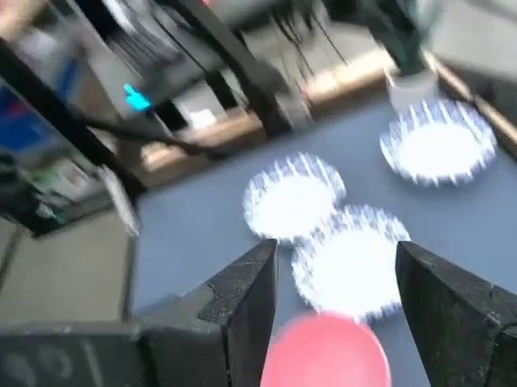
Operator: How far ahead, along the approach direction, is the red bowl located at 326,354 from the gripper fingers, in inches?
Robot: 10.3 inches.
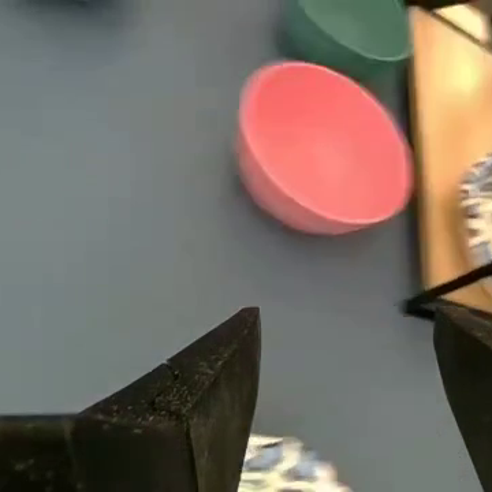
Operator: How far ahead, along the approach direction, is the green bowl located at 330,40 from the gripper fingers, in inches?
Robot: 14.3 inches.
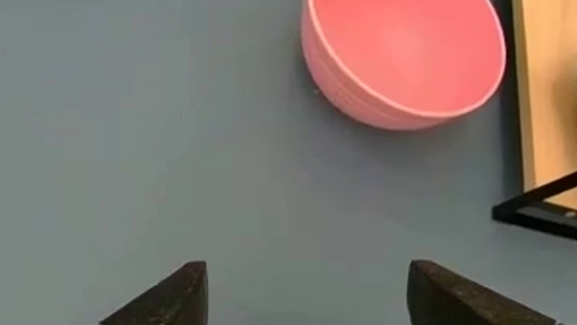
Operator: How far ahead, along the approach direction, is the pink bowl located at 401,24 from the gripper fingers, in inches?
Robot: 13.5 inches.
